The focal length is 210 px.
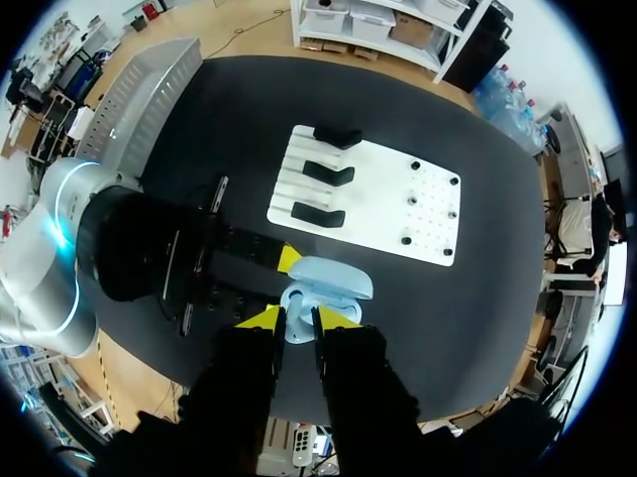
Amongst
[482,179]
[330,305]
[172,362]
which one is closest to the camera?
[330,305]

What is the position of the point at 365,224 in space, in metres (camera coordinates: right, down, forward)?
(0.066, -0.019, 0.292)

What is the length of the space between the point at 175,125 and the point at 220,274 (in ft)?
0.975

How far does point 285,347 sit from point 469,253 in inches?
13.26

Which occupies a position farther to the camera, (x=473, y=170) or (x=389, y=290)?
(x=473, y=170)

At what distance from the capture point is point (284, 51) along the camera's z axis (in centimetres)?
113.8

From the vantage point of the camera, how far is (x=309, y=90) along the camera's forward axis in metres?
0.311

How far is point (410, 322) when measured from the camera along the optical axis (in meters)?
0.290

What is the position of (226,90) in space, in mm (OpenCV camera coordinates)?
(-171, -281, 305)

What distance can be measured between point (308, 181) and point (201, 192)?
0.167m

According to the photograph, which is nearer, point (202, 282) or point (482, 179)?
point (202, 282)

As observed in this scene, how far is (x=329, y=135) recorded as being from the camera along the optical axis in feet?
0.900

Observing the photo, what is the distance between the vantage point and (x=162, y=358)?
26.3cm

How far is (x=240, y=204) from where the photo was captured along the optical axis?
0.291 metres

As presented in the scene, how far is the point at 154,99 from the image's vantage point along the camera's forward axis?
0.236 metres

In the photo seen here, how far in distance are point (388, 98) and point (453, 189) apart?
201 millimetres

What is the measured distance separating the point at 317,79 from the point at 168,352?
56.5cm

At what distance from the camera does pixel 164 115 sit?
28.3 centimetres

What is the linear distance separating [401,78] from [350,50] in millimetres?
450

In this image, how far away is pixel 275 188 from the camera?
28.8cm

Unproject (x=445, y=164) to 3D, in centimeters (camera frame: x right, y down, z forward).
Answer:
(22.5, -12.6, 31.0)

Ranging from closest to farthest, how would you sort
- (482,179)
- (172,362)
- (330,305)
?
(330,305)
(172,362)
(482,179)

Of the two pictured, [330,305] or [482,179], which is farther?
[482,179]
